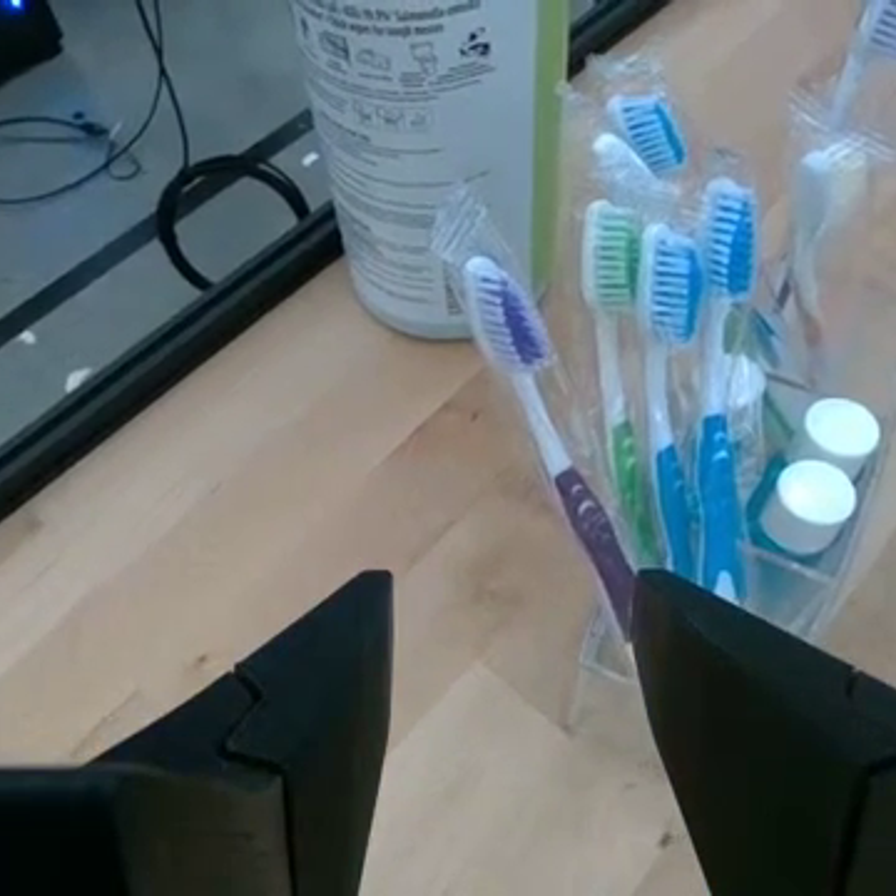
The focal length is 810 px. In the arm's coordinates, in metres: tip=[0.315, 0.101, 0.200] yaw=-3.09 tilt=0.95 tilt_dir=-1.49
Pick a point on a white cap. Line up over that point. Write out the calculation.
White cap: at (812, 506)
Where the gripper would land: (492, 843)
Offset right in the picture: about 0.096 m
Offset up in the picture: about 0.073 m
Picture right, in the arm's axes = (cos(yaw), sin(yaw)) = (cos(-3.09), sin(-3.09)) = (-0.999, -0.052)
Picture up, in the arm's axes = (-sin(yaw), cos(yaw)) = (0.052, -0.999)
Move = offset right * picture right + offset up * picture up = 0.096 * (-0.999, -0.052) + 0.073 * (0.052, -0.999) = (-0.092, -0.078) m
Target = tip + move = (0.315, 0.101) + (-0.092, -0.078) = (0.223, 0.023) m
Length of the move = sqrt((-0.092)^2 + (-0.078)^2) = 0.121 m
Lined up before moving (within 0.02 m)? 0.121 >= 0.02, so no
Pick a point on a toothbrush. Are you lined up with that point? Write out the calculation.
Toothbrush: at (508, 324)
Where the gripper would land: (492, 843)
Offset right in the picture: about 0.007 m
Offset up in the picture: about 0.093 m
Picture right, in the arm's axes = (cos(yaw), sin(yaw)) = (cos(-3.09), sin(-3.09)) = (-0.999, -0.052)
Picture up, in the arm's axes = (-sin(yaw), cos(yaw)) = (0.052, -0.999)
Move = offset right * picture right + offset up * picture up = 0.007 * (-0.999, -0.052) + 0.093 * (0.052, -0.999) = (-0.002, -0.093) m
Target = tip + move = (0.315, 0.101) + (-0.002, -0.093) = (0.313, 0.008) m
Length of the move = sqrt((-0.002)^2 + (-0.093)^2) = 0.093 m
Lined up (within 0.02 m)? 0.093 >= 0.02, so no
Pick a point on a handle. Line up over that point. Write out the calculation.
Handle: at (581, 501)
Where the gripper would land: (492, 843)
Offset right in the picture: about 0.028 m
Offset up in the picture: about 0.073 m
Picture right, in the arm's axes = (cos(yaw), sin(yaw)) = (cos(-3.09), sin(-3.09)) = (-0.999, -0.052)
Picture up, in the arm's axes = (-sin(yaw), cos(yaw)) = (0.052, -0.999)
Move = offset right * picture right + offset up * picture up = 0.028 * (-0.999, -0.052) + 0.073 * (0.052, -0.999) = (-0.024, -0.074) m
Target = tip + move = (0.315, 0.101) + (-0.024, -0.074) = (0.291, 0.027) m
Length of the move = sqrt((-0.024)^2 + (-0.074)^2) = 0.078 m
Lined up before moving (within 0.02 m)? 0.078 >= 0.02, so no
